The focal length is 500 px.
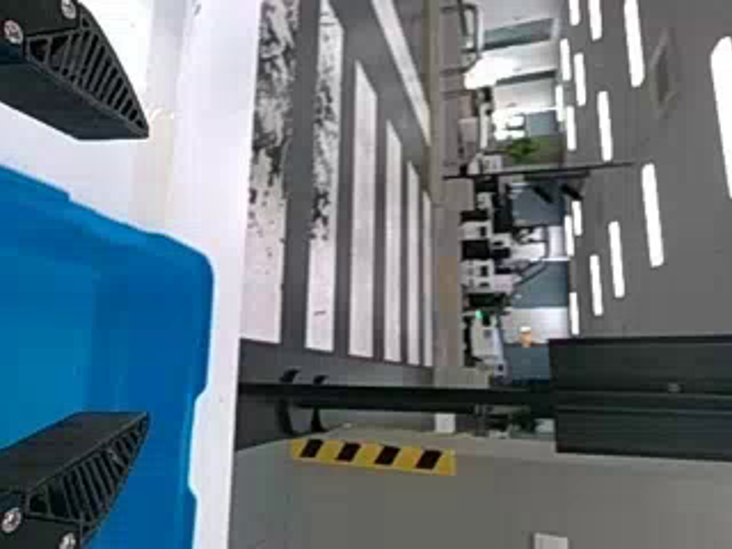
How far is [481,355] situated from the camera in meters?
8.385

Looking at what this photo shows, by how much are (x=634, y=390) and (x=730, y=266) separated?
3.560m

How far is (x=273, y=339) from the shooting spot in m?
2.334

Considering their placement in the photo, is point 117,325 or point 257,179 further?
point 257,179

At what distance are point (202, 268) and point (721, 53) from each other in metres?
5.134

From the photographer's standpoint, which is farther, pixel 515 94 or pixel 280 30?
pixel 515 94

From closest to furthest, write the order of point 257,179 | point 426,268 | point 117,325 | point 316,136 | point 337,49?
1. point 117,325
2. point 257,179
3. point 316,136
4. point 337,49
5. point 426,268

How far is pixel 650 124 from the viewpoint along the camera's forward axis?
584.0 centimetres

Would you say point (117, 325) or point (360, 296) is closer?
point (117, 325)

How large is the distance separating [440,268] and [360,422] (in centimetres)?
423.0

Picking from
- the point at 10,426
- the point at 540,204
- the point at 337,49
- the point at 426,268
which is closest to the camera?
the point at 10,426

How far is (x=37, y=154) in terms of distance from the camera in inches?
13.90

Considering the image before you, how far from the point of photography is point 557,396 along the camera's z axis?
57.07 inches

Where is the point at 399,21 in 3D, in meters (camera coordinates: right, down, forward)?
(0.349, -2.750, 5.403)

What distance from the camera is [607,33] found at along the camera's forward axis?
22.277 feet

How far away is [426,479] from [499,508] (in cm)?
31.8

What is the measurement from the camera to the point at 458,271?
7467mm

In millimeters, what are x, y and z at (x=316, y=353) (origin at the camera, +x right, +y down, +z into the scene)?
(-288, 452, 2837)

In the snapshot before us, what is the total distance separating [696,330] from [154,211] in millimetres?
5585

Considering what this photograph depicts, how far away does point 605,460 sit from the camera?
2137 mm

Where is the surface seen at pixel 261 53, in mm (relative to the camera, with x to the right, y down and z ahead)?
(-496, -1046, 2307)

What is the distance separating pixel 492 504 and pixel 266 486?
0.980 m

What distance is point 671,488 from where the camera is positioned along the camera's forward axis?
1965mm
